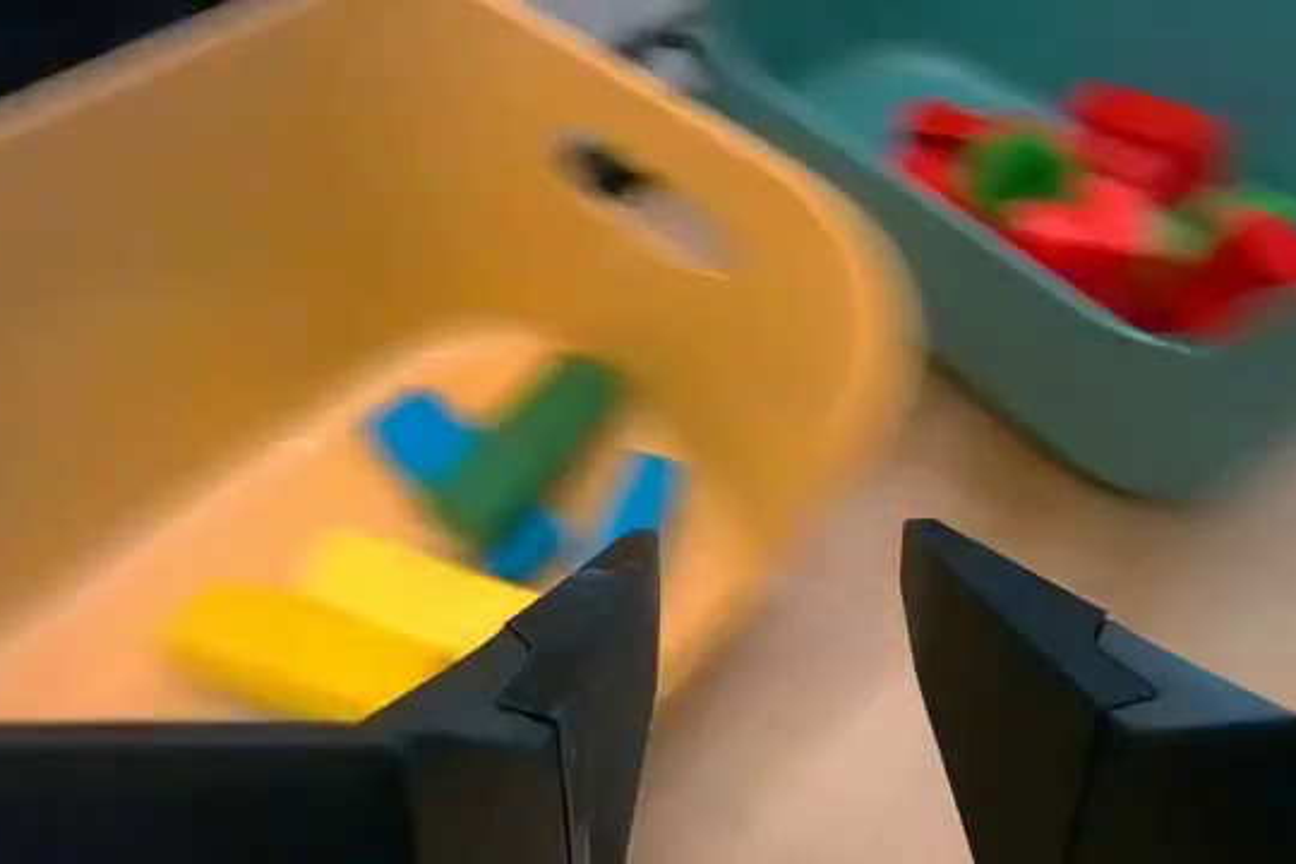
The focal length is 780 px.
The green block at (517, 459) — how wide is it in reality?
2.5 centimeters
